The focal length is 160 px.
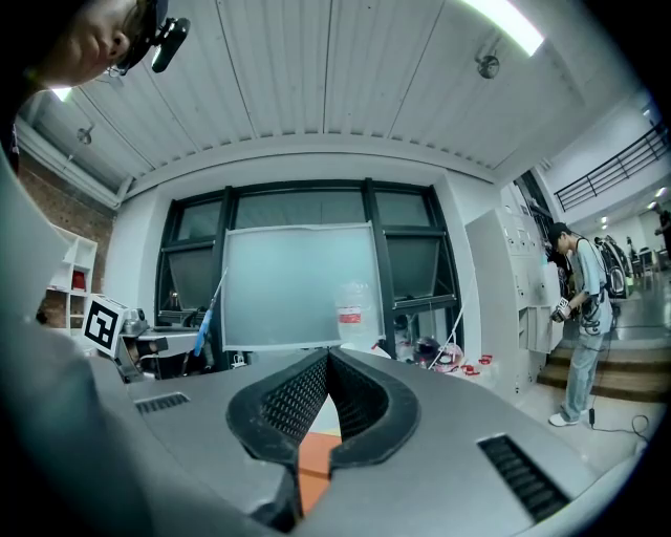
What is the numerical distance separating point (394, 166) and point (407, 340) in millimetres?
2091

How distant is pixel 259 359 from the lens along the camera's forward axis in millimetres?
1415

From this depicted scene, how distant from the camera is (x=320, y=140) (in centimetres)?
135.2

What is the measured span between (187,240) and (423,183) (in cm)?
291.6

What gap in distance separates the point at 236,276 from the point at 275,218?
750 mm

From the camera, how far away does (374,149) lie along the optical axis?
4.662 ft

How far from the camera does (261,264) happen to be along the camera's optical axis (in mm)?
1476

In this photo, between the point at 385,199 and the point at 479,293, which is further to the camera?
the point at 385,199

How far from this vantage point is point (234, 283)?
1.412 meters

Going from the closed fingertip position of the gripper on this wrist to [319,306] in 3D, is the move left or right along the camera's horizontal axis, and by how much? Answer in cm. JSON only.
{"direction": "left", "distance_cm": 13.4}

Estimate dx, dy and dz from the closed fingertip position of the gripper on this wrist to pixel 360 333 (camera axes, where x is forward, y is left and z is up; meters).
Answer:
(0.797, -0.162, -0.322)

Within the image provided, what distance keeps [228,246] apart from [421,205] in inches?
95.77

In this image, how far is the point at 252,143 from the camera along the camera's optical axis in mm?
1275

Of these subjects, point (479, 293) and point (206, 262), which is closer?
point (479, 293)

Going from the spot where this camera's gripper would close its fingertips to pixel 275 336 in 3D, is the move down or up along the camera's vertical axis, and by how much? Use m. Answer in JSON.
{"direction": "down", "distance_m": 0.566}

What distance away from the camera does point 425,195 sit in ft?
6.185

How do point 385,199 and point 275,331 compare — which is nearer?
point 275,331

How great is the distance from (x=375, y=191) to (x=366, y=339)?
5.659 feet

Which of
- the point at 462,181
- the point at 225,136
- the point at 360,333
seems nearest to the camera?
the point at 360,333

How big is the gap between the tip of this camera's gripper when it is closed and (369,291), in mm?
911

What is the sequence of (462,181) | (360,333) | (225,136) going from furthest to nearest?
(462,181) > (225,136) > (360,333)

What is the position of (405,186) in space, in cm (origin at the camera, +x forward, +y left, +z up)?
(180.5, -91.4, 108.1)

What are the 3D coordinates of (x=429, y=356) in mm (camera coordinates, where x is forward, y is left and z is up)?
(1498, -1066, -963)

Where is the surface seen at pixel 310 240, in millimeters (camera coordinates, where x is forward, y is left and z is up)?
(1573, 234, 297)

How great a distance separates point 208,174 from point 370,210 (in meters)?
1.830

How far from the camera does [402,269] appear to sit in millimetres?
1712

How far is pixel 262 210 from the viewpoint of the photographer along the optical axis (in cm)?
167.4
